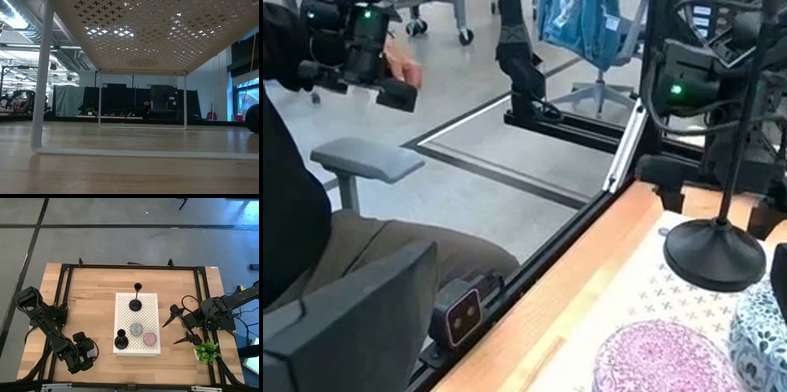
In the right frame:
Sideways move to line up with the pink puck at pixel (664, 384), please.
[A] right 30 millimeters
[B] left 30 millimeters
[A] right 30 millimeters
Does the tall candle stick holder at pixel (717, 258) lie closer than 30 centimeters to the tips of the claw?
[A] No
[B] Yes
[B] Yes
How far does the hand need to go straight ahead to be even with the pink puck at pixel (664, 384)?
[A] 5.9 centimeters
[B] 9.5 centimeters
[A] 5.9 centimeters
